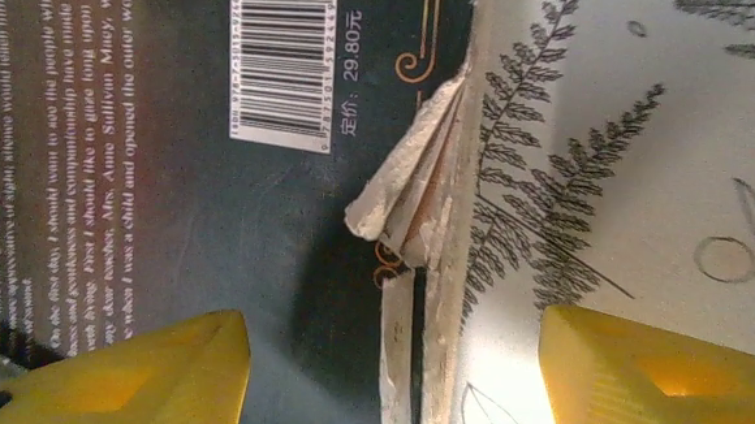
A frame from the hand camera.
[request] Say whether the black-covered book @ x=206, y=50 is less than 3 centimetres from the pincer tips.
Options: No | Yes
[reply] No
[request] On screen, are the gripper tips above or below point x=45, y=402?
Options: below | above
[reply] above
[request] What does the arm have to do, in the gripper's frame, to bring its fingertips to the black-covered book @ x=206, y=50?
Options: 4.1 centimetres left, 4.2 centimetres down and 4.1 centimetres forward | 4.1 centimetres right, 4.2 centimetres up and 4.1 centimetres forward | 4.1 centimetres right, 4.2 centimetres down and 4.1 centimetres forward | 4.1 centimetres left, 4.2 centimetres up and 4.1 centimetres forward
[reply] 4.1 centimetres left, 4.2 centimetres up and 4.1 centimetres forward
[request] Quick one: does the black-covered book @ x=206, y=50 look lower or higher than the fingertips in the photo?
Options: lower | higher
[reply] higher
